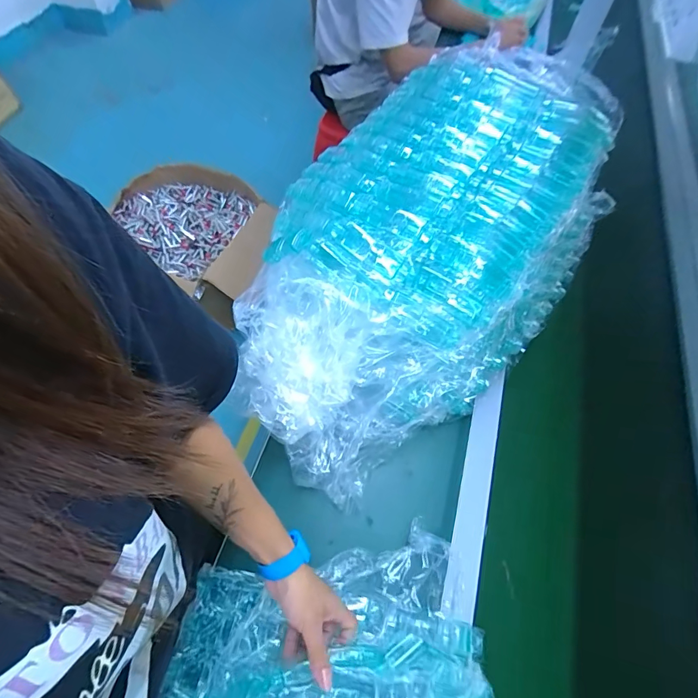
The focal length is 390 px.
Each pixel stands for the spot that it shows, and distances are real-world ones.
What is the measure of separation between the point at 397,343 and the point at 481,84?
524 mm

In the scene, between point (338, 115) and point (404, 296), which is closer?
point (404, 296)

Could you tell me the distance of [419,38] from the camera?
5.243ft

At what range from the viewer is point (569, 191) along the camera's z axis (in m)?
0.555

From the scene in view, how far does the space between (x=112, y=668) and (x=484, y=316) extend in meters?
0.461

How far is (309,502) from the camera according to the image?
607 mm

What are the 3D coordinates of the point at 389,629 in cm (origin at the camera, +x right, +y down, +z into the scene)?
(5.0, 34.4, 48.1)

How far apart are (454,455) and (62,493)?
1.747 ft

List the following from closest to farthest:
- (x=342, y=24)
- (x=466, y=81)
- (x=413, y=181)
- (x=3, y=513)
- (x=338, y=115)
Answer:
(x=3, y=513) < (x=413, y=181) < (x=466, y=81) < (x=342, y=24) < (x=338, y=115)

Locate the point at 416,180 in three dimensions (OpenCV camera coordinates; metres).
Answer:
(0.097, -0.244, 0.568)

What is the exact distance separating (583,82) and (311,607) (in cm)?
90.5

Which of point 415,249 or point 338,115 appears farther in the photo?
point 338,115

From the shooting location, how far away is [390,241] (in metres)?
0.515

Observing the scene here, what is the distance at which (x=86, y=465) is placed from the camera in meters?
0.168

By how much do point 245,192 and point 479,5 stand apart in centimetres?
107.1

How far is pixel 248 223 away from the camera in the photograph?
156.5 centimetres

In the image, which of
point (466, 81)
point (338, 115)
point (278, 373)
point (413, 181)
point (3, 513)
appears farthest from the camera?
point (338, 115)

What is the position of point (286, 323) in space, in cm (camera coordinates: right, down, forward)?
(-8.1, -3.3, 50.7)

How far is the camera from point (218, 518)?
0.385 metres

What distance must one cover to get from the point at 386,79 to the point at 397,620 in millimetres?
1415

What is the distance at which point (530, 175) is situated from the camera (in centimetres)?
58.1

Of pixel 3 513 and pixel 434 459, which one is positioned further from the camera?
pixel 434 459

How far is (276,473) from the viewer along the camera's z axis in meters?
0.622
